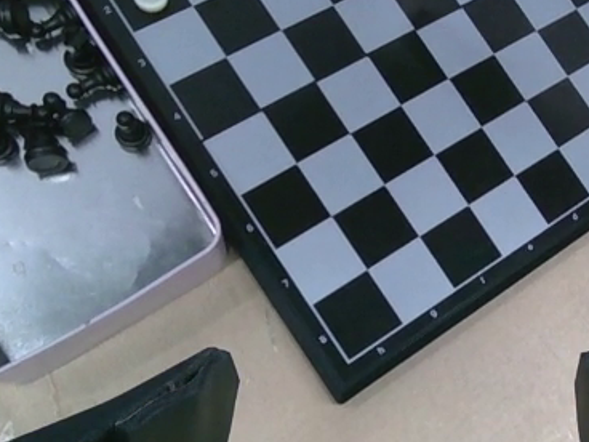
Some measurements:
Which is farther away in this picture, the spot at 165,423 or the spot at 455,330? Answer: the spot at 455,330
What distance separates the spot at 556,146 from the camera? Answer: 0.358m
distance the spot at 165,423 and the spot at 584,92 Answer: 0.329m
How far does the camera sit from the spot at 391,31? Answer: 0.370m
